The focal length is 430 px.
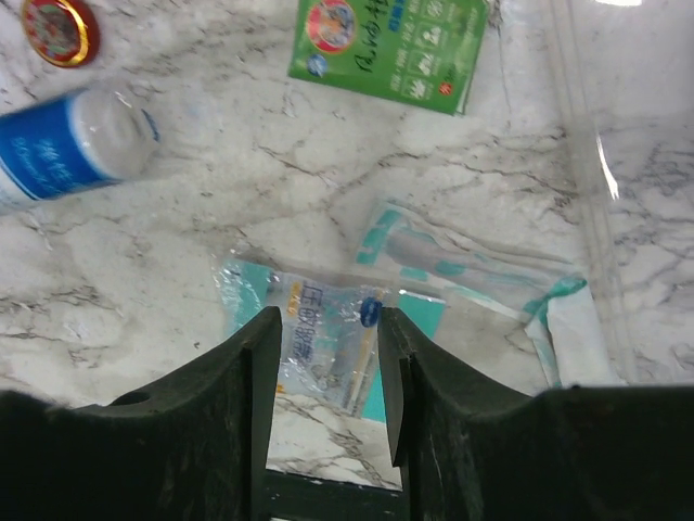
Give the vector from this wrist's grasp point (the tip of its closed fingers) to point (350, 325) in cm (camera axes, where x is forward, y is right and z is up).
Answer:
(5.3, 0.8, -1.1)

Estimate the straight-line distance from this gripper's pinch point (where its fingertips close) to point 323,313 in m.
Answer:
0.05

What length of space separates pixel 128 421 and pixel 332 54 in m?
0.12

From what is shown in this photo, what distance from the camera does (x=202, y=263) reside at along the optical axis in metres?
0.20

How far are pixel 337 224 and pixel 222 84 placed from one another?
7.0cm

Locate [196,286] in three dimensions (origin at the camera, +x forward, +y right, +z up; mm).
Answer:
(204, -73, -11)

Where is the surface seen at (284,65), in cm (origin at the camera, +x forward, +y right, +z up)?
(15.4, -2.3, 7.1)

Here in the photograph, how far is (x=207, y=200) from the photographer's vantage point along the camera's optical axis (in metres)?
0.18

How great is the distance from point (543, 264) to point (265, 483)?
213mm

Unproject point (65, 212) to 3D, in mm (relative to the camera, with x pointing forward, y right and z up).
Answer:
(194, -130, 23)

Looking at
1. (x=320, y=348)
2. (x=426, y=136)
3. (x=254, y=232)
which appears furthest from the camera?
(x=320, y=348)

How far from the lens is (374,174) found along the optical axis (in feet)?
0.55

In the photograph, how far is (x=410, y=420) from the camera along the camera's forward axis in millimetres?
81

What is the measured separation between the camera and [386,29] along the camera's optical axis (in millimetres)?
126

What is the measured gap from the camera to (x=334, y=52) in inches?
5.13

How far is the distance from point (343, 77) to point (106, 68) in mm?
97

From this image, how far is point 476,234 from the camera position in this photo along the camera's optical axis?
0.575ft

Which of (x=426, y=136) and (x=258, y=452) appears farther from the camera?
(x=426, y=136)

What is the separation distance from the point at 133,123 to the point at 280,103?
5.8cm

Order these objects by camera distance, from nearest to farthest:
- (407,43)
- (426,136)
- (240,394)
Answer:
1. (240,394)
2. (407,43)
3. (426,136)

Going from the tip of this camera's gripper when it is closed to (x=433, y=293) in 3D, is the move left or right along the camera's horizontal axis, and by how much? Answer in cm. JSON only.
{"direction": "right", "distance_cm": 4.4}

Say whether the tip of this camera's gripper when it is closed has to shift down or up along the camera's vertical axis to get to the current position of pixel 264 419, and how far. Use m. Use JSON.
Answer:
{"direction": "down", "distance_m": 0.023}

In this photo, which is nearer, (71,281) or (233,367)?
(233,367)

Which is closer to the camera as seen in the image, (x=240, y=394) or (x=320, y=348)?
(x=240, y=394)

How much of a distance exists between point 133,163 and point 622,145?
0.595 feet

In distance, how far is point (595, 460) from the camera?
3.1 centimetres

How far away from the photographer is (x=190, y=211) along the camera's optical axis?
186mm
